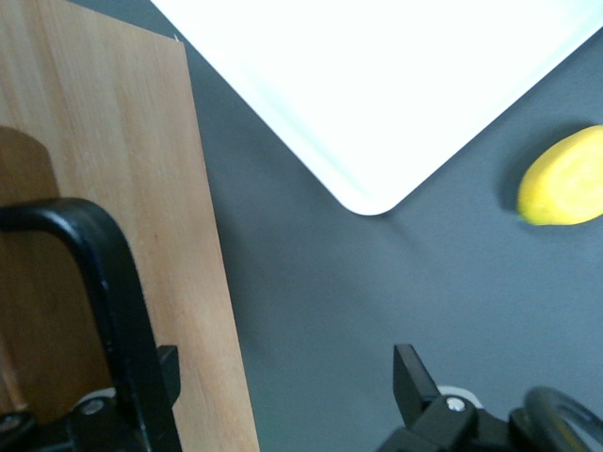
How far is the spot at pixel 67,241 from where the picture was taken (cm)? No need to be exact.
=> 9 cm
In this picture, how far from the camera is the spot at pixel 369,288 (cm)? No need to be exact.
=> 37 cm
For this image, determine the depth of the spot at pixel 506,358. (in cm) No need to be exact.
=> 34 cm
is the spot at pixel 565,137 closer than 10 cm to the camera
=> no
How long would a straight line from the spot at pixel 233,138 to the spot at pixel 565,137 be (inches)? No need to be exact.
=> 11 in
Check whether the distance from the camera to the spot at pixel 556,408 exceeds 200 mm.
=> no
